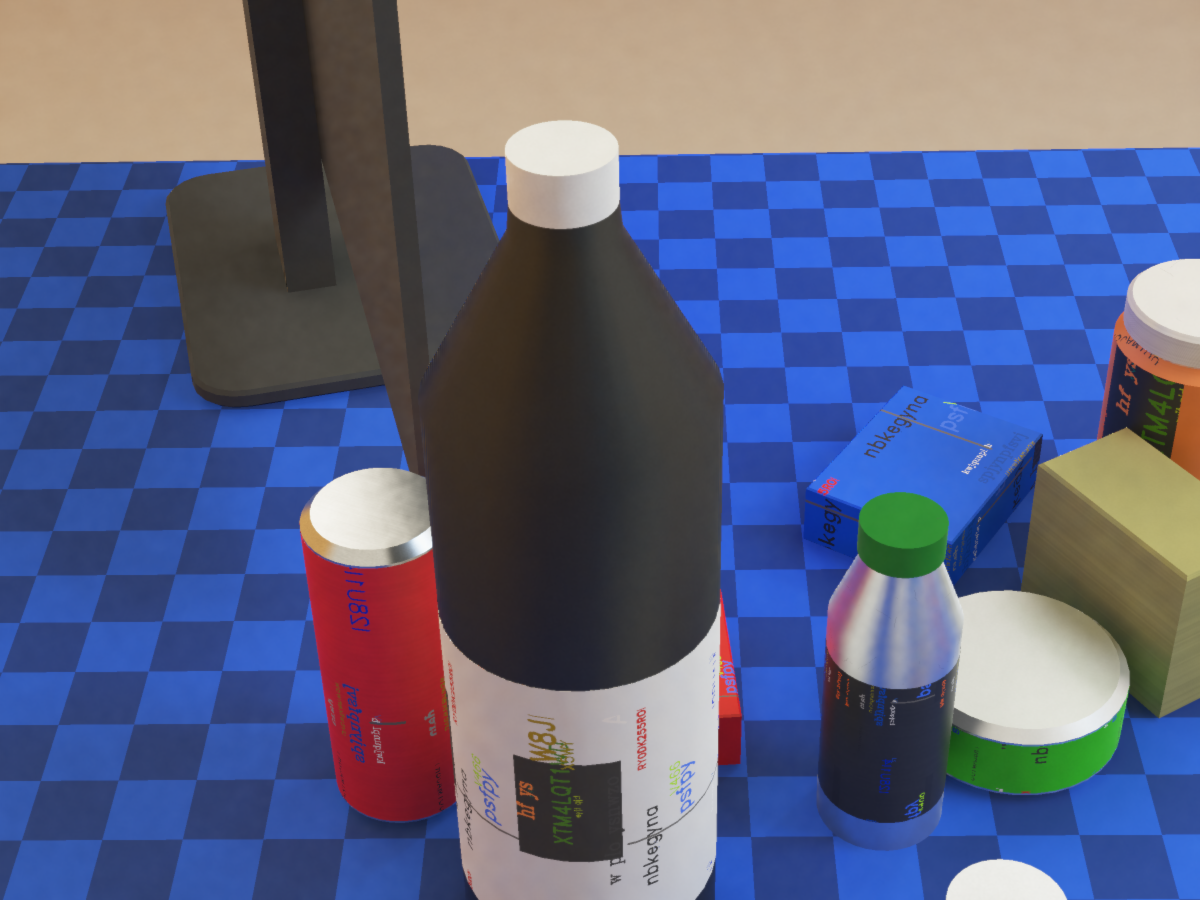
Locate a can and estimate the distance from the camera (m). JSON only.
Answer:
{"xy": [1034, 695], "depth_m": 0.757}

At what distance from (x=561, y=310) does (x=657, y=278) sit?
3.7 centimetres

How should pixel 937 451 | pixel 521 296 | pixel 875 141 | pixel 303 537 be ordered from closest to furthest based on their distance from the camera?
1. pixel 521 296
2. pixel 303 537
3. pixel 937 451
4. pixel 875 141

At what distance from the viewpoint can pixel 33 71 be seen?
3098 millimetres

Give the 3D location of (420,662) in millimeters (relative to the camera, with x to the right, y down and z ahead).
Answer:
(-63, 75, 710)

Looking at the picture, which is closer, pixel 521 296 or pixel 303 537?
pixel 521 296

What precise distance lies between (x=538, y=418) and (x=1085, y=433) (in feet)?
1.53

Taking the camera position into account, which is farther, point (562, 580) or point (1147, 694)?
point (1147, 694)

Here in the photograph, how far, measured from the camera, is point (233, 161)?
116.8 centimetres

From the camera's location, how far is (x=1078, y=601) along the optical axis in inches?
32.04

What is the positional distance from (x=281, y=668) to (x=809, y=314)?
1.141ft

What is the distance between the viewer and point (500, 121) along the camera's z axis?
9.631ft

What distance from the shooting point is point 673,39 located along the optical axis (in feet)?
10.29

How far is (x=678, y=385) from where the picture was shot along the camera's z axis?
556mm

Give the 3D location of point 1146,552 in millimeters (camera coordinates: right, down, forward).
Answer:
(207, 39, 765)

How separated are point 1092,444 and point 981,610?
0.08 metres

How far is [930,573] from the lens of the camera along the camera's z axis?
68.0cm

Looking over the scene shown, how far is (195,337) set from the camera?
1.01 metres
